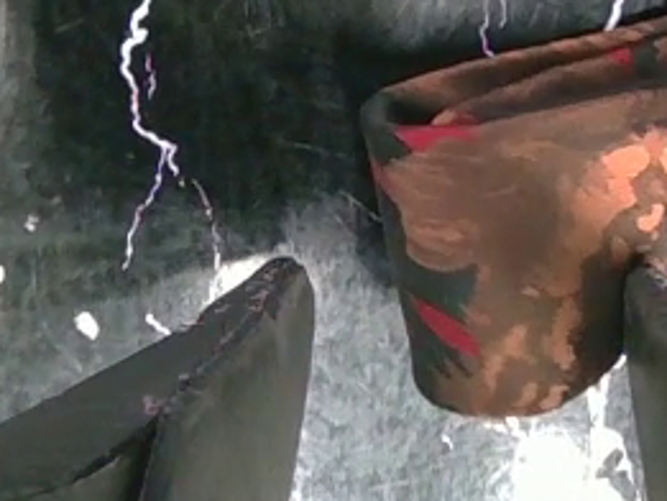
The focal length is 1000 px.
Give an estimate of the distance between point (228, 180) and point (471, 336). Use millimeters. That's roughly 44 mm.
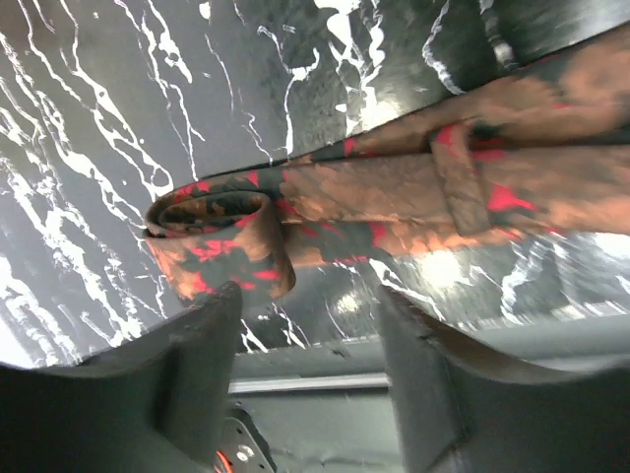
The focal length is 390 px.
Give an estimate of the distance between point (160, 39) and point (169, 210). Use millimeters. That's roughly 92 mm.
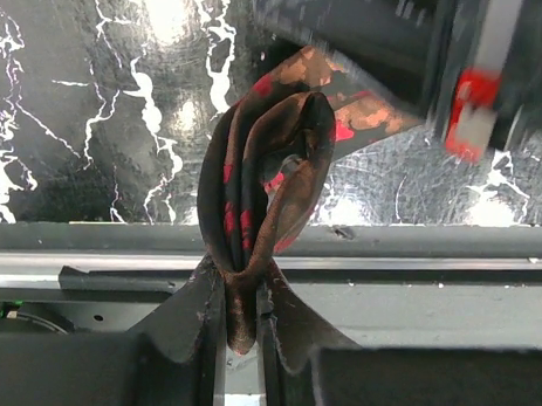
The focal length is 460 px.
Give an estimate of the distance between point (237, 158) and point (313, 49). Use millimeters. That's roughly 56 mm.
